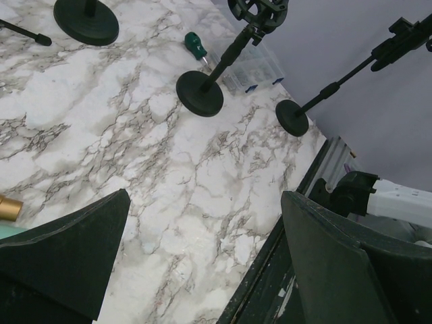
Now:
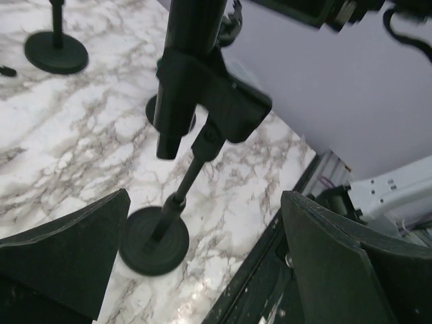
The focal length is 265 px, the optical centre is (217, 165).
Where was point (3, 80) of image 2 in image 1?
[38, 49]
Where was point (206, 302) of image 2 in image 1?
[237, 275]
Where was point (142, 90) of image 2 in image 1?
[171, 66]
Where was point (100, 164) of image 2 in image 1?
[139, 143]
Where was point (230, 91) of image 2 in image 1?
moved
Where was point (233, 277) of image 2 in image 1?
[258, 253]
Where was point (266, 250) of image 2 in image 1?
[284, 230]
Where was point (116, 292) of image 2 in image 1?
[163, 266]
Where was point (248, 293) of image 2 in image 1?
[270, 268]
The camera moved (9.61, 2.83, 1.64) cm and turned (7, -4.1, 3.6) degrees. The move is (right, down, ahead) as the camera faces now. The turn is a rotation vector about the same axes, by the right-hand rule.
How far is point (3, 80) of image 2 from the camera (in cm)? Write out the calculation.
In image 1: (38, 49)
Lens distortion: small
Corrected for the turn = (38, 49) rotated by (-7, 4.1, -3.6) degrees = (66, 100)
Disparity in x = 66 - 3 = 63 px
Pixels from centre = 66 - 217 = -151 px
Depth = (focal length * move right - pixels from centre * move ahead) / disparity = (265 * 9.61 - (-151) * 1.64) / 63 = (2546.65 - (-247.64)) / 63 = 2794.29 / 63 = 44.4 cm
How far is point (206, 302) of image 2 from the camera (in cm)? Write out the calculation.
In image 1: (237, 275)
Lens distortion: small
Corrected for the turn = (237, 275) rotated by (-7, 4.1, -3.6) degrees = (267, 314)
Disparity in x = 267 - 206 = 61 px
Pixels from centre = 267 - 217 = 50 px
Depth = (focal length * move right - pixels from centre * move ahead) / disparity = (265 * 9.61 - 50 * 1.64) / 61 = (2546.65 - 82) / 61 = 2464.65 / 61 = 40.4 cm
